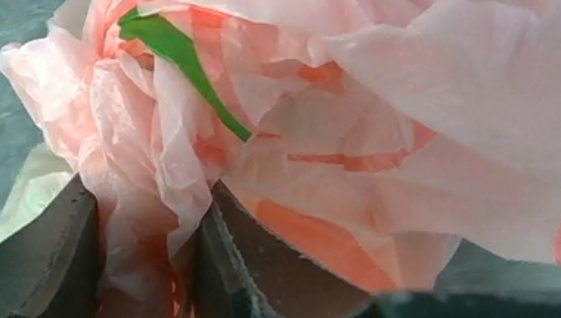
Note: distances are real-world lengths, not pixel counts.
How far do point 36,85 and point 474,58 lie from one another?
0.104 metres

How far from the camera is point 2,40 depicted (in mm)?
346

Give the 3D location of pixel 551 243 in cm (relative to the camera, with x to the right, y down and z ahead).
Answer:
(6.6, 2.0, 17.7)

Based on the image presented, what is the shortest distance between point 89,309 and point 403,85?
7.7 cm

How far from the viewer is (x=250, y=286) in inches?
3.19

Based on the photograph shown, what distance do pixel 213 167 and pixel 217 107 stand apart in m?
0.012

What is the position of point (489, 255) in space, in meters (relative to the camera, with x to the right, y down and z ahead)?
(0.074, 0.035, 0.257)

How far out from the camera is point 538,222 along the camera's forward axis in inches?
6.86

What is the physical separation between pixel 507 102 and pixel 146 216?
7.9 centimetres

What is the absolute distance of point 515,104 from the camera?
14.5 centimetres

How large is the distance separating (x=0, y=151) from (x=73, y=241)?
27.5 centimetres

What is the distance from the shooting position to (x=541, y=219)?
0.569 feet

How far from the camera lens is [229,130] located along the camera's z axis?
13.2 cm

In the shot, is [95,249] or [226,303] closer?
[226,303]

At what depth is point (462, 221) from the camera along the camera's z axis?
0.579 feet

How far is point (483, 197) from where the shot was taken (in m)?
0.173

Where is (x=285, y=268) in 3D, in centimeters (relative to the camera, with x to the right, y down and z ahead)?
(0.0, 1.5, 8.9)

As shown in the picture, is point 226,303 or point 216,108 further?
point 216,108

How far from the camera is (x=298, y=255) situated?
0.096m

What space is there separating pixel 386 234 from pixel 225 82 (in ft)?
0.237

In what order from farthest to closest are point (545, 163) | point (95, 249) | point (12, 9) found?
point (12, 9), point (545, 163), point (95, 249)

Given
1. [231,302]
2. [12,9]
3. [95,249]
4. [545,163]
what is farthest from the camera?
[12,9]
